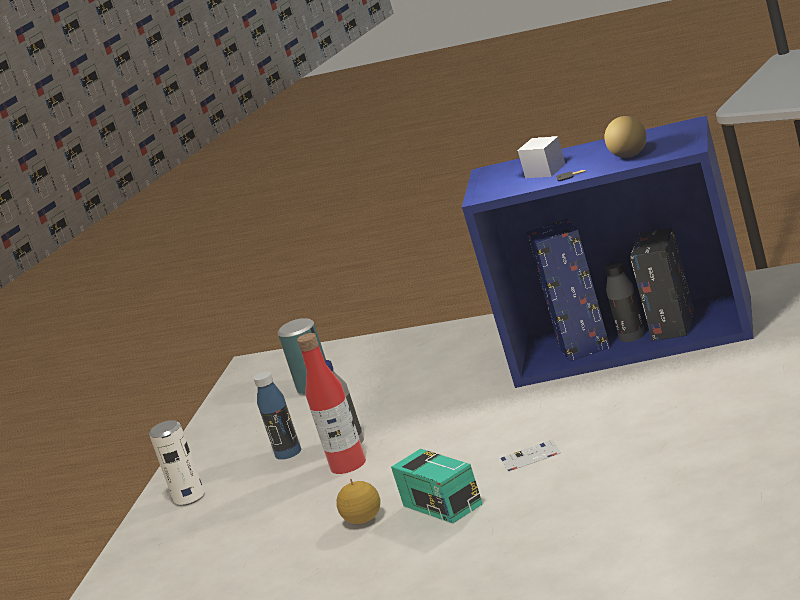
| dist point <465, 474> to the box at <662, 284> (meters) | 0.53 |
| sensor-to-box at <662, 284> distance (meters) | 3.49 |
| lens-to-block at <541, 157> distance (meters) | 3.45 |
